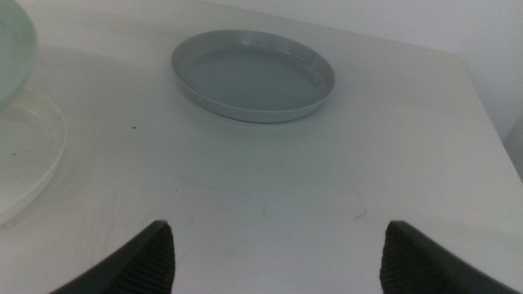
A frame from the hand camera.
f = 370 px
Query: Would you say the white bowl @ 24,151 is left or right of the gripper?
a) right
b) left
Result: b
Query: how far ahead of the gripper tips is the grey bowl @ 253,73 along its axis
a) 34.2 cm
b) 19.5 cm
Result: a
Query: Check whether the end effector's approach axis comes within 4 cm of the grey bowl @ 253,73.
a) No
b) Yes
Result: b
Query: Advance the TCP 9 cm along its approach direction: would it remain short of the white bowl @ 24,151?
a) Yes
b) No
Result: a
